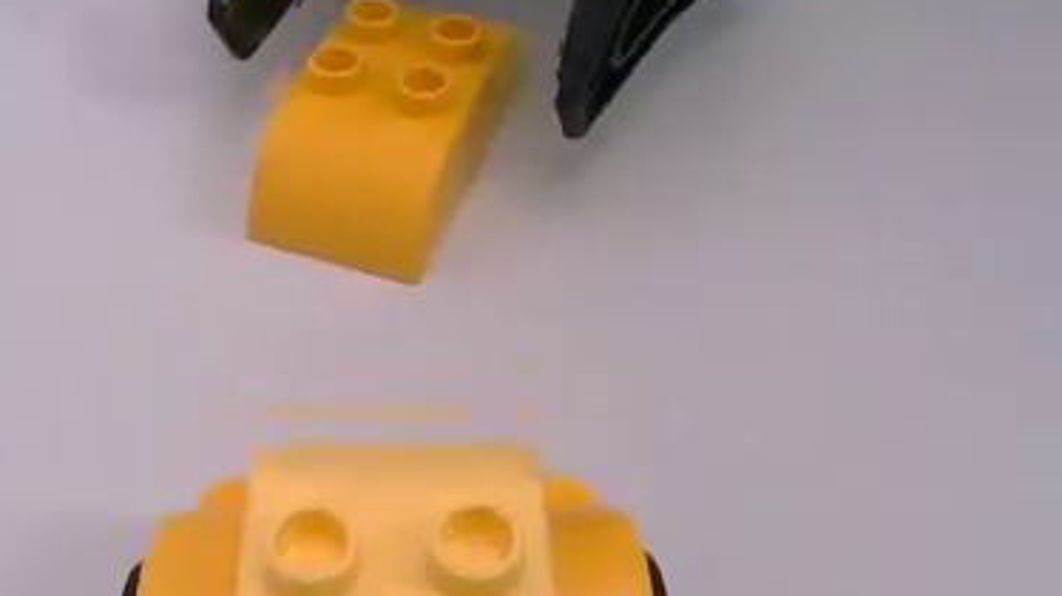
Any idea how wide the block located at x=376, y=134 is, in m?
roughly 0.035m
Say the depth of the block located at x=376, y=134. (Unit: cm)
roughly 18.6cm
